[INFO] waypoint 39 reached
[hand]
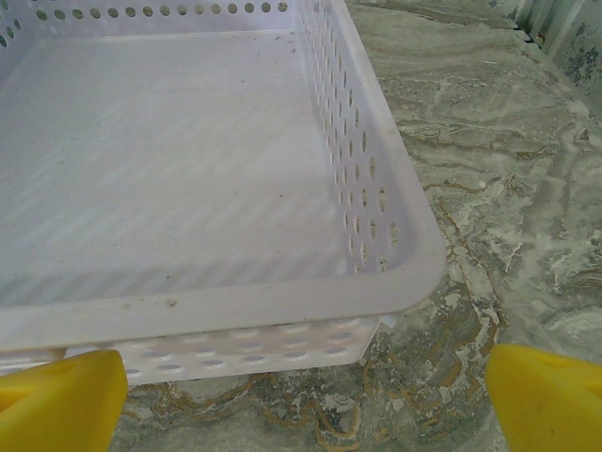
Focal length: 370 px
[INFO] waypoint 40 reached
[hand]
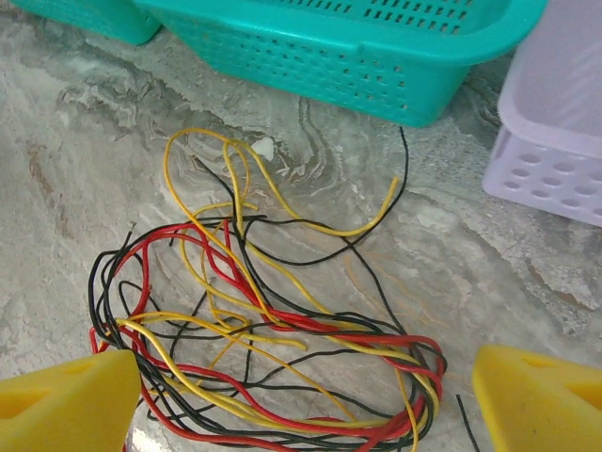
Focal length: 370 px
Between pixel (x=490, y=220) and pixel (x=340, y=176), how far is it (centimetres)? ~9.8 centimetres
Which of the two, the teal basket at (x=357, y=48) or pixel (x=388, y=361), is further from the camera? pixel (x=388, y=361)
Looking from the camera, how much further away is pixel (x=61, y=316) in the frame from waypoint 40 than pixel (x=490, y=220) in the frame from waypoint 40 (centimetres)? ~3.7 centimetres
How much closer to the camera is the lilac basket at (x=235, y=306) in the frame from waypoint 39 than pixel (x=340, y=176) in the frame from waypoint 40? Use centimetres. 16.5 centimetres
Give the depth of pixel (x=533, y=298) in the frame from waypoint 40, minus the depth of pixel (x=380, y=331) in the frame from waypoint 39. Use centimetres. 4.0 centimetres
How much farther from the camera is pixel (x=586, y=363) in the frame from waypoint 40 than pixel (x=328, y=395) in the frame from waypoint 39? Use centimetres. 4.0 centimetres
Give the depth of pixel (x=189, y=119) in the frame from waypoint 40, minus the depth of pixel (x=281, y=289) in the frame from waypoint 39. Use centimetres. 21.2 centimetres
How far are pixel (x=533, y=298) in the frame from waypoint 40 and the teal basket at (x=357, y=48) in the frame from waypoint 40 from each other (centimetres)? ~16.1 centimetres
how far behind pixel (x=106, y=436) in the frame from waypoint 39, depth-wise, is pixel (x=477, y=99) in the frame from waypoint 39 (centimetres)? ~18.9 centimetres
